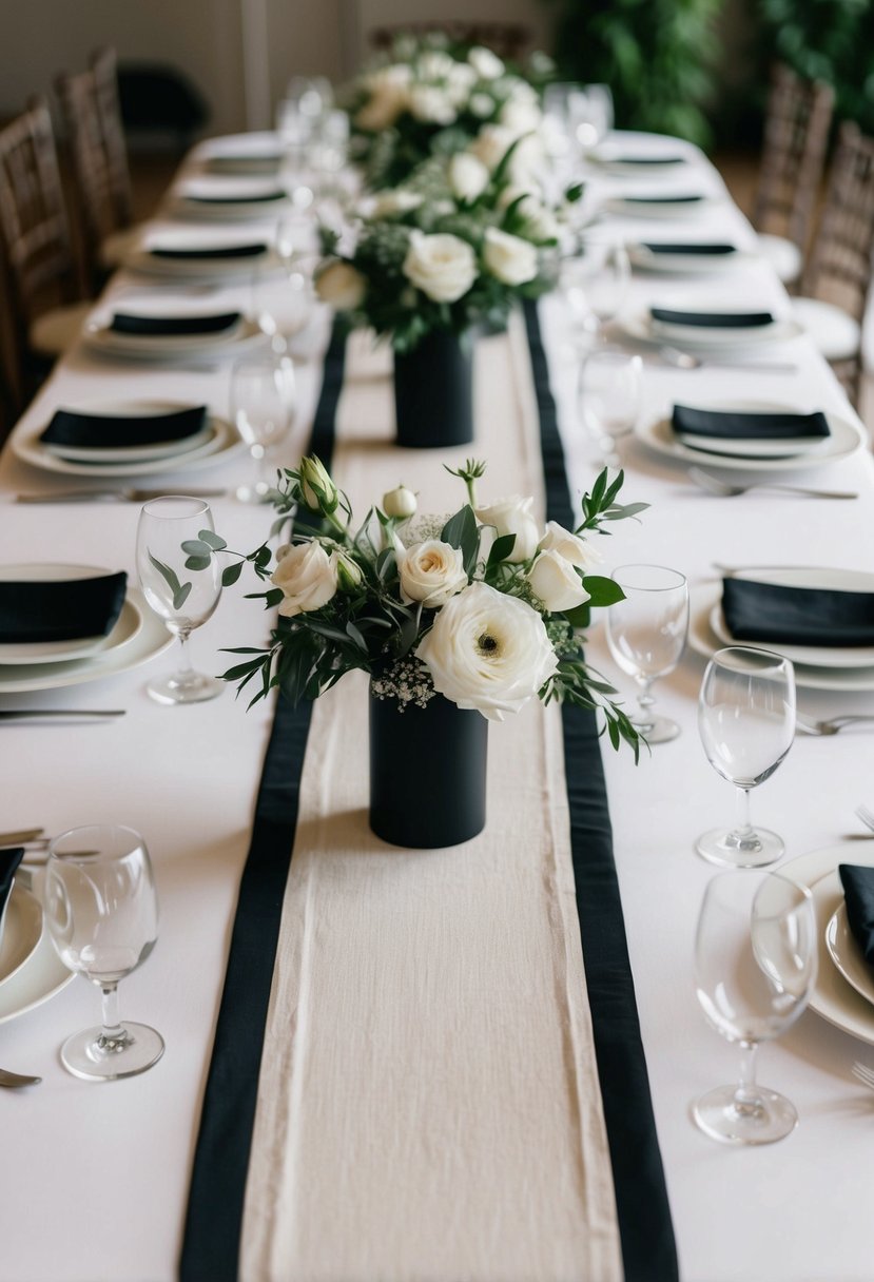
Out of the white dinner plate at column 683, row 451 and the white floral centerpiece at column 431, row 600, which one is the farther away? The white dinner plate
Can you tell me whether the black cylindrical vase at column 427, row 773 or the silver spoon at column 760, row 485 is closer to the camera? The black cylindrical vase
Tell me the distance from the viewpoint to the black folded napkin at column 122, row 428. 2.72 meters
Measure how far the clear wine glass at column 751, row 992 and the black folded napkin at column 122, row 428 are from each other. 1.37 meters
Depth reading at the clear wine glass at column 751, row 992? 1.61 meters
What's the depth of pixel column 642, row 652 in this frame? 2.03 meters
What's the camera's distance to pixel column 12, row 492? 2.61 meters
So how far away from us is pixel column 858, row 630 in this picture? 2.18 meters
